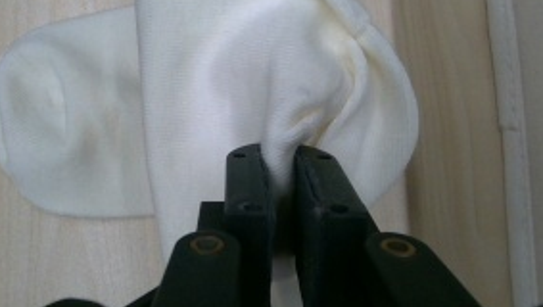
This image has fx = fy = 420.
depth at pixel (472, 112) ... 17.0 cm
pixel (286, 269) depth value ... 9.2 cm
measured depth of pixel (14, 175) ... 14.9 cm
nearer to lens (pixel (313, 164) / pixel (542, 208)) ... Pixel (313, 164)
